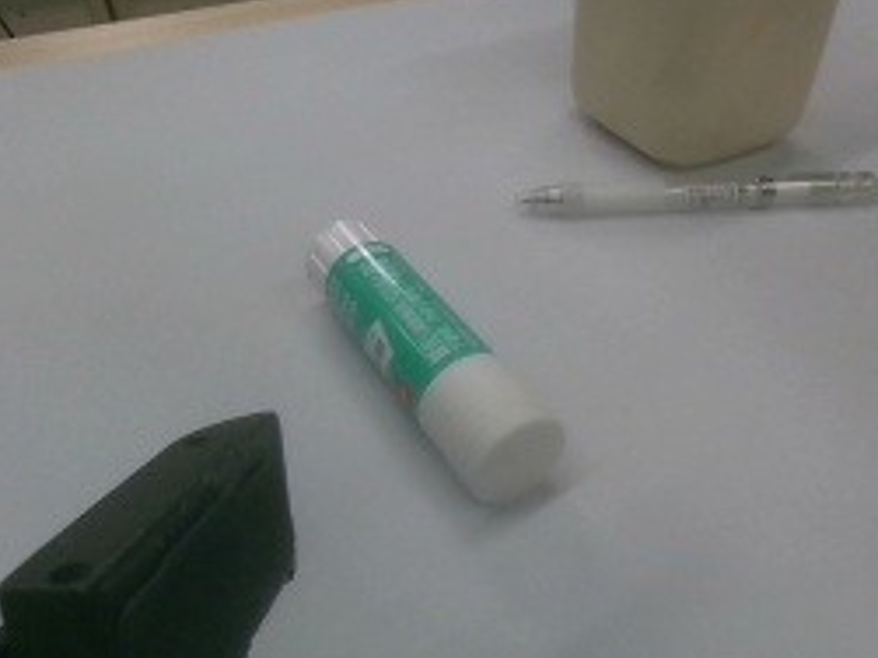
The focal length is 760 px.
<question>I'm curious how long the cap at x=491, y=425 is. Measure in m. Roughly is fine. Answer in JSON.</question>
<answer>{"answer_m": 0.03}</answer>
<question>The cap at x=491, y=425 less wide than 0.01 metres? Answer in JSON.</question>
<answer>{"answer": false}</answer>
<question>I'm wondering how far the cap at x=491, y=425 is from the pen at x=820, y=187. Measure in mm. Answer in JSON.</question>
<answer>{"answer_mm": 187}</answer>
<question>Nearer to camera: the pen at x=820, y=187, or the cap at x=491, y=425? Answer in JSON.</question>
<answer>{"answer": "cap"}</answer>
